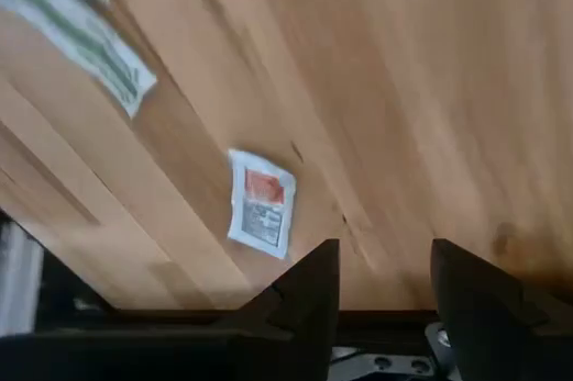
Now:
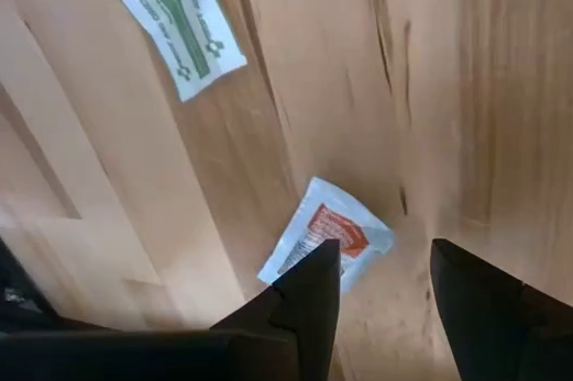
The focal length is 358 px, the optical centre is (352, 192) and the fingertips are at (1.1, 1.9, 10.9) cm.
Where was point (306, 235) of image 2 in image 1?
[246, 195]
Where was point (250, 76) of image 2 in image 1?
[164, 86]
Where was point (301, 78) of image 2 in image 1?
[197, 77]
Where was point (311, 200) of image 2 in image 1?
[238, 167]
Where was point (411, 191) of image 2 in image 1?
[298, 142]
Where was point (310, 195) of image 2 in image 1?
[236, 164]
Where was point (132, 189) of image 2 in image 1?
[125, 192]
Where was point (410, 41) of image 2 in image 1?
[251, 37]
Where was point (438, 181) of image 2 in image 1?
[310, 130]
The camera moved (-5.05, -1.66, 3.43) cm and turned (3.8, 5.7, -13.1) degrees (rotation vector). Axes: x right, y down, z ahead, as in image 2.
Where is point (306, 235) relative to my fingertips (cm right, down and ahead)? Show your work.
Same point in image 1: (246, 195)
Lens distortion: small
Corrected for the turn = (246, 195) rotated by (-3.8, -5.7, 13.1) degrees = (206, 190)
Parallax in x = 206 − 306 = -100 px
Pixels from centre = 206 − 352 = -146 px
Depth = (focal length × move right − pixels from centre × move ahead) / parallax = (358 × (-5.05) − (-146) × 3.43) / (-100) = (-1807.9 − (-500.78)) / (-100) = -1307.12 / (-100) = 13.1 cm
Right of the camera = (x − centre x) × depth / focal length = (306 − 352) × 13.1 / 358 = -1.7 cm
Down from the camera = (y − centre y) × depth / focal length = (235 − 192) × 13.1 / 358 = 1.6 cm
From the fingertips = (right, down, depth) − fingertips = (-1.7, 1.6, 13.1) − (1.1, 1.9, 10.9) = (-2.8, -0.3, 2.2) cm
Would closing now pinch that exact spot? no
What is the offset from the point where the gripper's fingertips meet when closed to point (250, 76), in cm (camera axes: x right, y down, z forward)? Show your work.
Same point in image 1: (164, 86)
Lens distortion: small
Corrected for the turn = (164, 86) rotated by (-3.8, -5.7, 13.1) degrees = (149, 61)
Parallax in x = 149 − 250 = -101 px
Pixels from centre = 149 − 352 = -203 px
Depth = (focal length × move right − pixels from centre × move ahead) / parallax = (358 × (-5.05) − (-203) × 3.43) / (-101) = (-1807.9 − (-696.29)) / (-101) = -1111.61 / (-101) = 11.0 cm
Right of the camera = (x − centre x) × depth / focal length = (250 − 352) × 11.0 / 358 = -3.1 cm
Down from the camera = (y − centre y) × depth / focal length = (76 − 192) × 11.0 / 358 = -3.6 cm
From the fingertips = (right, down, depth) − fingertips = (-3.1, -3.6, 11.0) − (1.1, 1.9, 10.9) = (-4.2, -5.5, 0.1) cm
Would closing now pinch that exact spot? no
